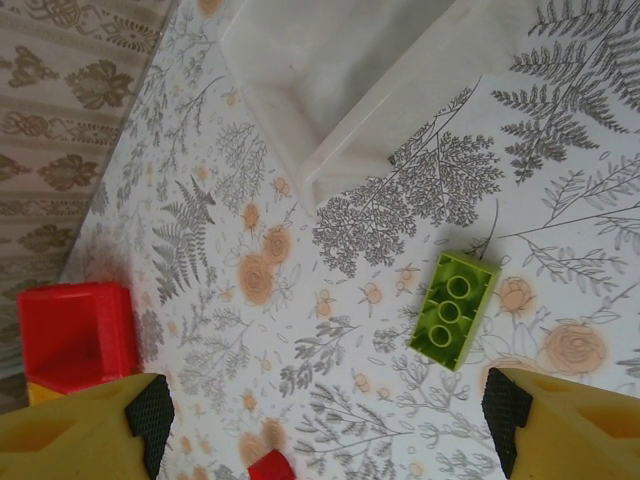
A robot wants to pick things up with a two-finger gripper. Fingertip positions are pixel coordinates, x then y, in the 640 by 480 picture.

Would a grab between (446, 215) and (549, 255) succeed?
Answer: No

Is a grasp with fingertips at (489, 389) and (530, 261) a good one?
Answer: No

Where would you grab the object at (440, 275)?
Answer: [[417, 286], [502, 327]]

